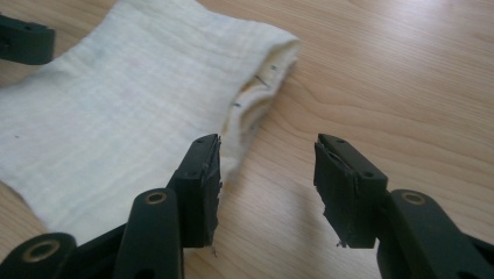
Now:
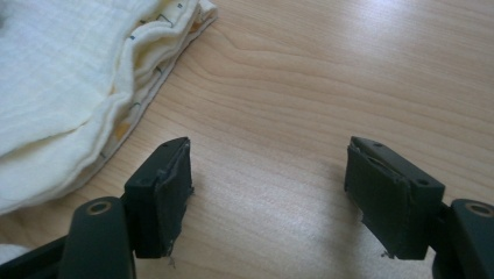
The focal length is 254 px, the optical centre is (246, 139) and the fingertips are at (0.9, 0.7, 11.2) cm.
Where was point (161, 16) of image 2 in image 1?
[257, 78]
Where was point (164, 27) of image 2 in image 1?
[263, 91]
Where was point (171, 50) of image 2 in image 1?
[264, 109]
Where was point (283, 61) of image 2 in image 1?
[366, 117]
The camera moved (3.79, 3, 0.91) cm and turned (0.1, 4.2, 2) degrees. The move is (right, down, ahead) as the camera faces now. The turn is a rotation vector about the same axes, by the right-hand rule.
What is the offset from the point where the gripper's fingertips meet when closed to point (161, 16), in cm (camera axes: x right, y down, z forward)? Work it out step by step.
Same point in image 1: (257, 78)
Lens distortion: small
Without the rotation = (257, 78) rotated by (-0.1, -4.2, -2) degrees = (236, 78)
Parallax in x = 236 - 161 = 75 px
Pixels from centre = 236 - 246 = -10 px
Depth = (focal length × move right - pixels from centre × move ahead) / parallax = (254 × 3.79 - (-10) × 0.91) / 75 = (962.66 - (-9.1)) / 75 = 971.76 / 75 = 13.0 cm
Right of the camera = (x - centre x) × depth / focal length = (161 - 246) × 13.0 / 254 = -4.4 cm
Down from the camera = (y - centre y) × depth / focal length = (16 - 139) × 13.0 / 254 = -6.3 cm
Offset = (right, down, depth) - fingertips = (-4.4, -6.3, 13.0) - (0.9, 0.7, 11.2) = (-5.3, -7.0, 1.8) cm
Between the fingers? no
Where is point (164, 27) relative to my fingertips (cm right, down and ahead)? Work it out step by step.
Same point in image 1: (263, 91)
Lens distortion: small
Without the rotation = (263, 91) rotated by (-0.1, -4.2, -2) degrees = (243, 91)
Parallax in x = 243 - 164 = 79 px
Pixels from centre = 243 - 246 = -3 px
Depth = (focal length × move right - pixels from centre × move ahead) / parallax = (254 × 3.79 - (-3) × 0.91) / 79 = (962.66 - (-2.73)) / 79 = 965.39 / 79 = 12.2 cm
Right of the camera = (x - centre x) × depth / focal length = (164 - 246) × 12.2 / 254 = -3.9 cm
Down from the camera = (y - centre y) × depth / focal length = (27 - 139) × 12.2 / 254 = -5.4 cm
Offset = (right, down, depth) - fingertips = (-3.9, -5.4, 12.2) - (0.9, 0.7, 11.2) = (-4.8, -6.1, 1.0) cm
Between the fingers? no
